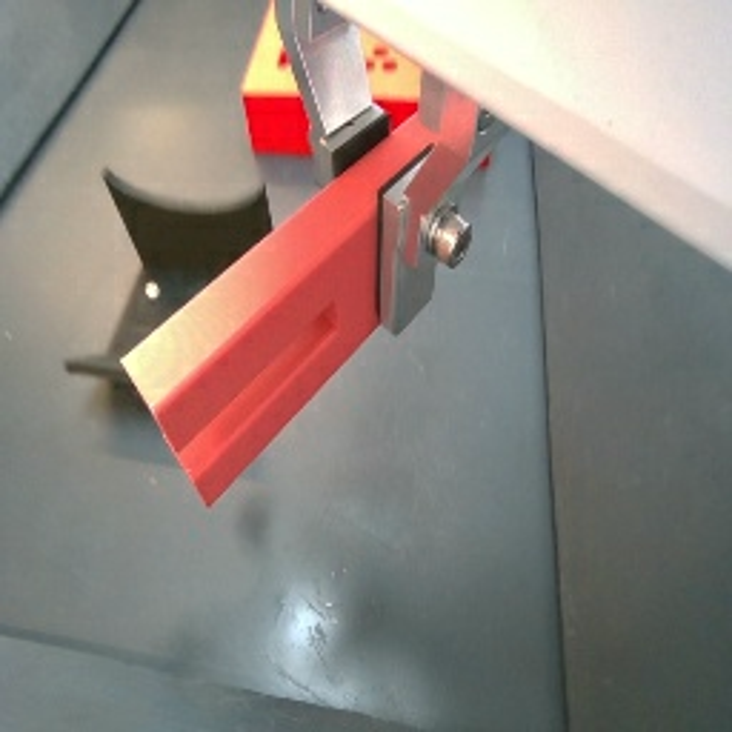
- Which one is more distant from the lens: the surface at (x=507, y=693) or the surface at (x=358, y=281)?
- The surface at (x=507, y=693)
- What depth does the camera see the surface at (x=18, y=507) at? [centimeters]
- 29.4 cm
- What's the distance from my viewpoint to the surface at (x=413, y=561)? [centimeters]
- 27.0 cm
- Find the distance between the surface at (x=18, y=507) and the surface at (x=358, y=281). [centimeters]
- 29.8 cm
